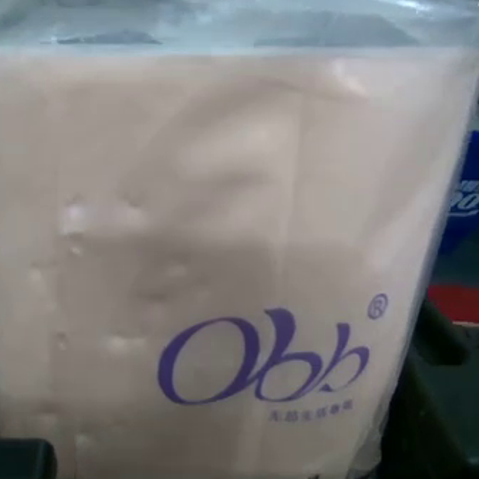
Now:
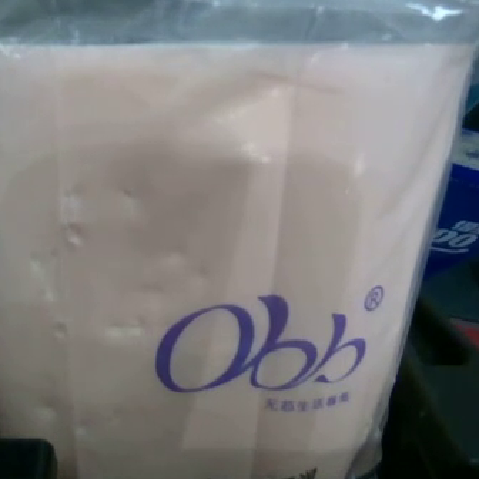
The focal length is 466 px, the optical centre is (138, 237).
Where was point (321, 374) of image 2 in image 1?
moved
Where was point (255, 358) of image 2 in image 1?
moved
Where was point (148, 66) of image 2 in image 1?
moved
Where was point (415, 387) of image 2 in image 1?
on the gripper
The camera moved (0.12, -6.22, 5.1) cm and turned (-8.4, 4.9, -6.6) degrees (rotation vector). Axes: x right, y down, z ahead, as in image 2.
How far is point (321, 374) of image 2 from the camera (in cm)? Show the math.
Match in image 1: it moved, so can't triangulate
Depth ≈ 6.8 cm
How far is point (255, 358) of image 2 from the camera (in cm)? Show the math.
Match in image 1: it moved, so can't triangulate
Depth ≈ 6.7 cm
